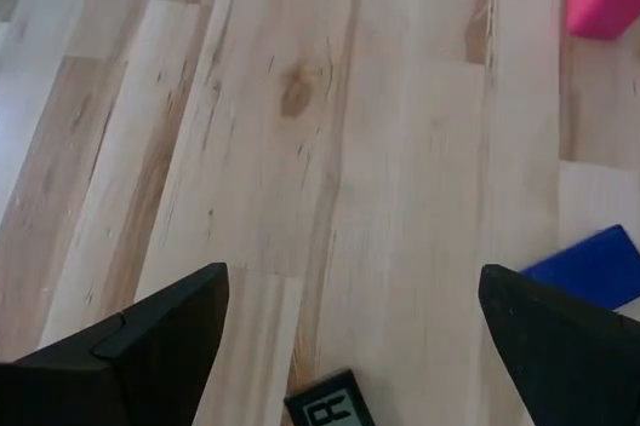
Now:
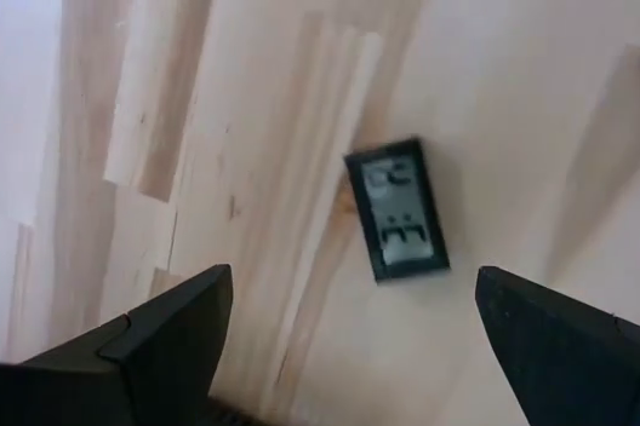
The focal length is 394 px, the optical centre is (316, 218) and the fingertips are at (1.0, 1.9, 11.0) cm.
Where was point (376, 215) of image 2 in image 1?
out of view
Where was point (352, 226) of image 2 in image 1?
out of view
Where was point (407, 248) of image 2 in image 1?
out of view
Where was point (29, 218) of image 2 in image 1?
out of view
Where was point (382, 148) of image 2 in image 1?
[317, 386]
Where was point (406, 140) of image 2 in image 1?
[340, 374]
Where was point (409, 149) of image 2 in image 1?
[342, 382]
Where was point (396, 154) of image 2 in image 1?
[332, 390]
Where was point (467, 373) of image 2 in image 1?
out of view
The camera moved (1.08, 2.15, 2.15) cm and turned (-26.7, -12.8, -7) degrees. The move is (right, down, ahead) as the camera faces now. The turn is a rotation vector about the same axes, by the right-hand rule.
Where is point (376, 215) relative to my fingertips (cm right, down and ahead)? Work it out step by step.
Same point in image 1: out of view, so can't triangulate
Depth by eye ~ 18.0 cm
Right of the camera = (x - centre x) * depth / focal length = (376 - 316) * 18.0 / 394 = 2.7 cm
Down from the camera = (y - centre y) * depth / focal length = (215 - 218) * 18.0 / 394 = -0.1 cm
From the fingertips = (right, down, depth) - fingertips = (2.7, -0.1, 18.0) - (1.0, 1.9, 11.0) = (1.7, -2.0, 7.0) cm
Between the fingers? no
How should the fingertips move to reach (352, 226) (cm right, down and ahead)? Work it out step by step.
Same point in image 1: out of view, so can't triangulate
Depth by eye ~ 19.7 cm
Right of the camera = (x - centre x) * depth / focal length = (352 - 316) * 19.7 / 394 = 1.8 cm
Down from the camera = (y - centre y) * depth / focal length = (226 - 218) * 19.7 / 394 = 0.4 cm
From the fingertips = (right, down, depth) - fingertips = (1.8, 0.4, 19.7) - (1.0, 1.9, 11.0) = (0.8, -1.5, 8.7) cm
Between the fingers? no
